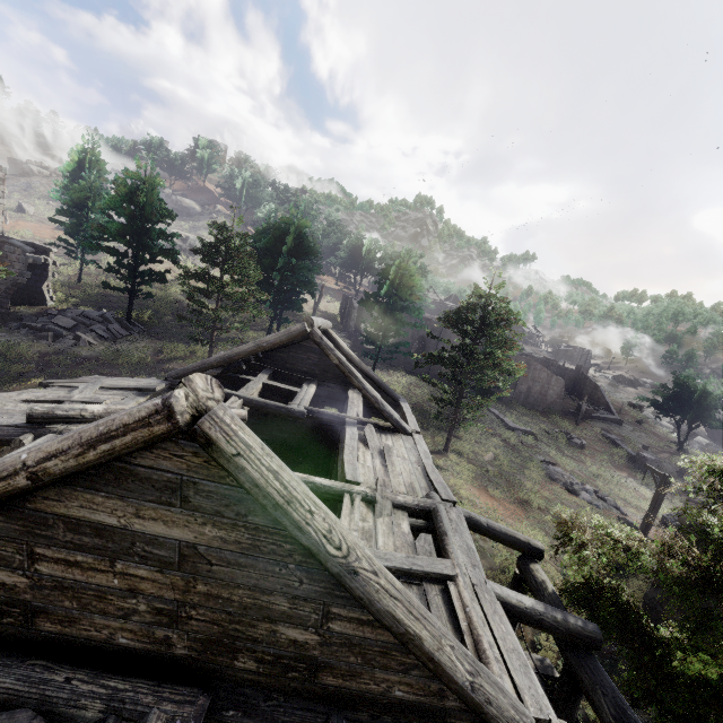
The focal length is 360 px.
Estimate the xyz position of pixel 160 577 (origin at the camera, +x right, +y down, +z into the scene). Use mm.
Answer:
(-2020, 2180, 3643)

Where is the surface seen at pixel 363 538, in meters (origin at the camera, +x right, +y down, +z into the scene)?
(0.03, 3.47, 7.10)

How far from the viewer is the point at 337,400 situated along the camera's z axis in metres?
17.6

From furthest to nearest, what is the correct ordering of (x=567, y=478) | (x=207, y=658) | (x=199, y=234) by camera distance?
(x=199, y=234) → (x=567, y=478) → (x=207, y=658)

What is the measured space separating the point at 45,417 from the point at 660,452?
52946 mm

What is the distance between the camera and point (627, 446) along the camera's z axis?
39750 mm

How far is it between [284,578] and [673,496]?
41294mm

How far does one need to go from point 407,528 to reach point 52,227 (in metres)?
63.8

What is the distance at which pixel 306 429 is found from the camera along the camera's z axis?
18.1 metres

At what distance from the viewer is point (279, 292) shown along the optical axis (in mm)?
31156

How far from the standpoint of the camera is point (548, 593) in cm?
789

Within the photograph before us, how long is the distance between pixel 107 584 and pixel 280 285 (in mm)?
28858

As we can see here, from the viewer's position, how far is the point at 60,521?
3508 mm

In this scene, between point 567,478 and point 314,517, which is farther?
point 567,478

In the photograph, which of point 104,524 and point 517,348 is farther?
point 517,348

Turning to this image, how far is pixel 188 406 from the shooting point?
3.44 m

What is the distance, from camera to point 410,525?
8.13 metres

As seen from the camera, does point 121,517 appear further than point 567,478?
No

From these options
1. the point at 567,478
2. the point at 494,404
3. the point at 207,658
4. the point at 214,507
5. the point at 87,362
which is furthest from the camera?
the point at 494,404

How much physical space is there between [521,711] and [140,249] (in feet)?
95.0

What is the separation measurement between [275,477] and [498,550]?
15007 mm

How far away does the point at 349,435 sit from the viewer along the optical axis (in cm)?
1152

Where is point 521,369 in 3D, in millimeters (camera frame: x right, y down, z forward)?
(9548, 506, 21594)
